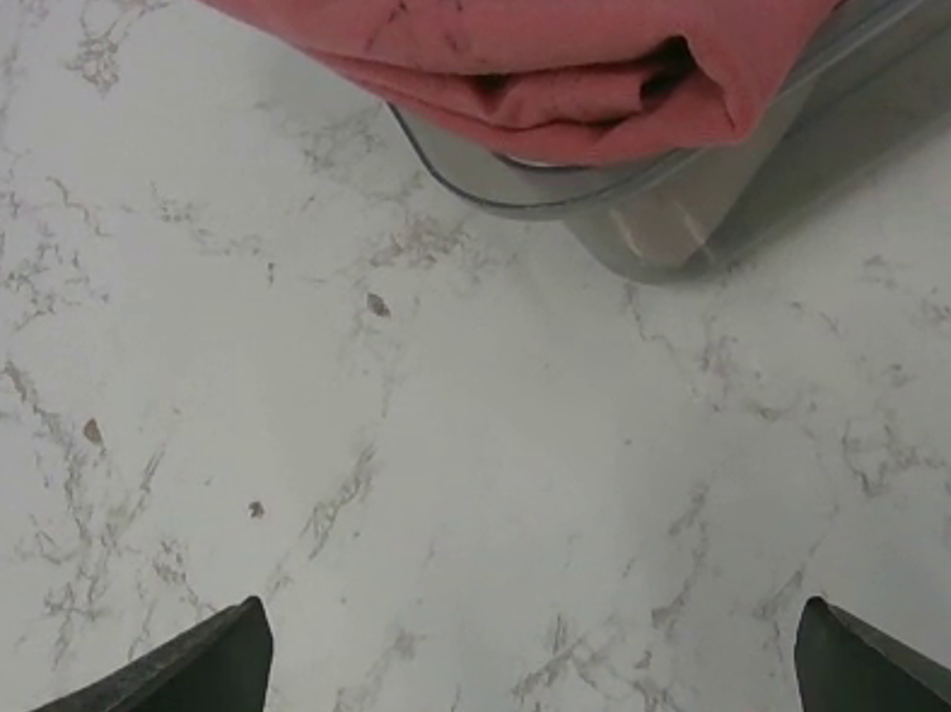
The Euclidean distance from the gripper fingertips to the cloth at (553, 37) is 4 inches.
